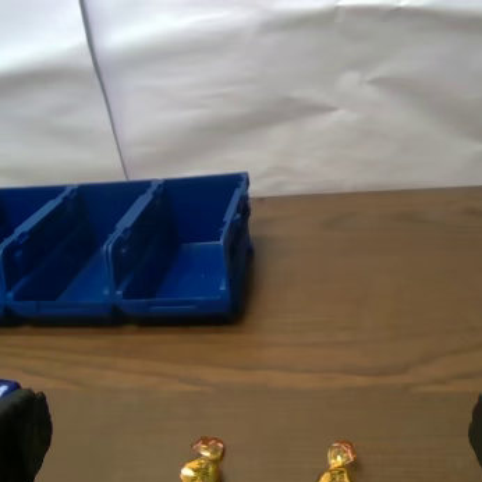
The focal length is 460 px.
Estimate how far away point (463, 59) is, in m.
0.501
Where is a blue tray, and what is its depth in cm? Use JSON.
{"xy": [95, 231], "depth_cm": 52.3}
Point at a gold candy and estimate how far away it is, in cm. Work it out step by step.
Position in the image: (201, 472)
Endpoints: (183, 467), (219, 470)
Span in the image = sqrt((219 - 183)^2 + (470 - 467)^2) = 36 px
Real span: about 2.1 cm
Distance = focal length * real span / span in the image = 460 * 2.1 / 36 = 26.8 cm
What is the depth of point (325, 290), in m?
0.423
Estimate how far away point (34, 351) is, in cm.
38.8
